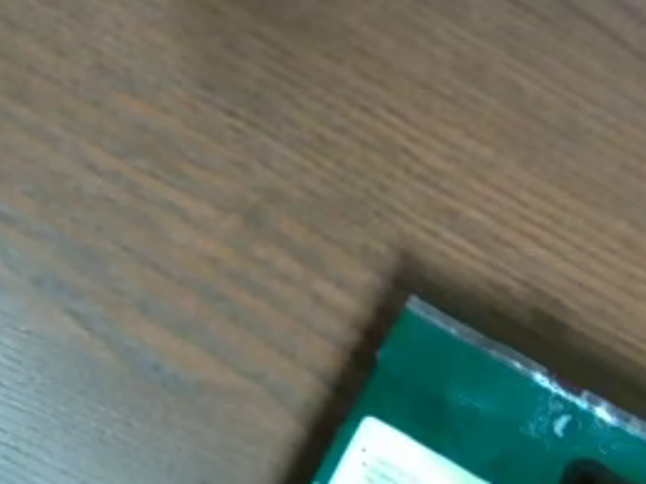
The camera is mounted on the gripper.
Q1. Not the pixel distance, the real one: how far is the spot at pixel (453, 60) from the spot at pixel (3, 323)? A rough figure will do. Write numbers in words.
A1. Twenty centimetres

Q2. i need the depth for the spot at pixel (11, 202)
A rough figure will do. Write numbers in words.
A2. Twenty-eight centimetres

Q3. Does the spot at pixel (388, 197) fall at a range of less than 40 centimetres from the camera?
A3. Yes

Q4. What's the depth of the spot at pixel (393, 219) in this frame? A rough figure will do. Write numbers in words.
A4. Thirty-two centimetres

Q5. Can you estimate how far the spot at pixel (11, 202) is from the spot at pixel (428, 217)? A rough figure will do. Write numbers in words.
A5. Sixteen centimetres

Q6. what's the real distance the spot at pixel (177, 363) to the spot at pixel (393, 219)
A rough figure will do. Write numbers in words.
A6. Ten centimetres

Q7. Find out if the spot at pixel (3, 323) is farther than 50 centimetres from the camera
A7. No

Q8. How far into the scene is the spot at pixel (177, 363), counting from the camera? A rough figure will do. Write numbers in words.
A8. Thirty centimetres

